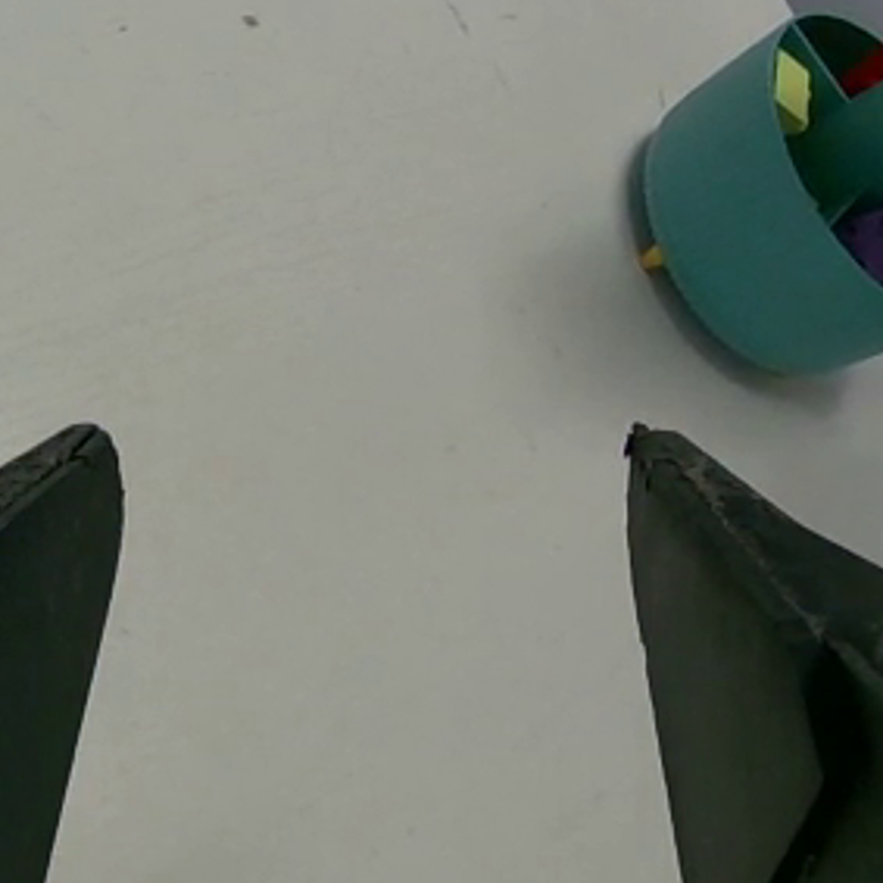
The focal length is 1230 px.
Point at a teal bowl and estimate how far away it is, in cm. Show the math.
Location: (765, 276)
Endpoints: (730, 62), (860, 360)
Size in pixels = sqrt((860 - 730)^2 + (360 - 62)^2) = 325 px
True size ≈ 13.6 cm
Distance = focal length * true size / size in pixels = 1230 * 13.6 / 325 = 51.5 cm
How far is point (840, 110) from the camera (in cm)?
51.1
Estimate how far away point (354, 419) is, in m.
0.431
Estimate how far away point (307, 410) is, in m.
0.422
